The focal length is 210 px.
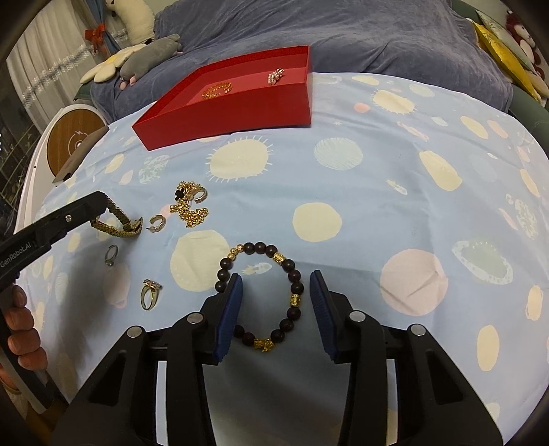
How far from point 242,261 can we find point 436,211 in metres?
0.151

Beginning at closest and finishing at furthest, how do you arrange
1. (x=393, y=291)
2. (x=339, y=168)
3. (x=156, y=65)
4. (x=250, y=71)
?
(x=393, y=291), (x=339, y=168), (x=250, y=71), (x=156, y=65)

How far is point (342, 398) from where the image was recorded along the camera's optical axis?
81 millimetres

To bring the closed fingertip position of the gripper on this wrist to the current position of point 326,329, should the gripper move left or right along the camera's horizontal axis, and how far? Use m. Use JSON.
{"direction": "right", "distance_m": 0.021}

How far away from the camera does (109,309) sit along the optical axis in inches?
5.26

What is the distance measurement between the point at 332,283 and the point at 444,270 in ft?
0.266

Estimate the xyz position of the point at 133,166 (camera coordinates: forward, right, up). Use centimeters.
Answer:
(25.0, -20.5, 8.2)

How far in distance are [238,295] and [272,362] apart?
1.74 inches

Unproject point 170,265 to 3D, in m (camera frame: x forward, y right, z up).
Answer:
(0.148, -0.081, -0.033)

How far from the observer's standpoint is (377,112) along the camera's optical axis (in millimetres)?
204

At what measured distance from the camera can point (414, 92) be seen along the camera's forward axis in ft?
0.774

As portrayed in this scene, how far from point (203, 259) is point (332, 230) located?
0.094 metres

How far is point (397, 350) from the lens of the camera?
0.061 m

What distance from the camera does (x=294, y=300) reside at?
4.61 inches

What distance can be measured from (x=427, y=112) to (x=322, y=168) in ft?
0.644

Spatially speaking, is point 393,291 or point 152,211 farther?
point 152,211

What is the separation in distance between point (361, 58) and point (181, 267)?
2.684 feet

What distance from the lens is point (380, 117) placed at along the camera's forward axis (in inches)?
7.85

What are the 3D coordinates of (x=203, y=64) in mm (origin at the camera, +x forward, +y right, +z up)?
(673, -302, 670)

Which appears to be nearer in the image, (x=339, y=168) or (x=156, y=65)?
(x=339, y=168)

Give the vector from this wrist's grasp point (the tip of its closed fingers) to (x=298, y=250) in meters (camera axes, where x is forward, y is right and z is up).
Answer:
(0.008, 0.014, 0.018)

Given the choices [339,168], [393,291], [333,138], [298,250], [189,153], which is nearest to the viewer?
[393,291]

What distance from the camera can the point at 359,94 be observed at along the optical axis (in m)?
0.239

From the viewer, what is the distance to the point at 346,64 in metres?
0.564

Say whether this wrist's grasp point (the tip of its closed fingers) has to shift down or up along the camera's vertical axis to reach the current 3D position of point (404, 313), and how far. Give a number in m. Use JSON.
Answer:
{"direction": "down", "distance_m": 0.017}

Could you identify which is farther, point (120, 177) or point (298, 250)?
point (120, 177)

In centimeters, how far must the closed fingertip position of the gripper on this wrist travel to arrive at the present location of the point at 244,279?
2.1
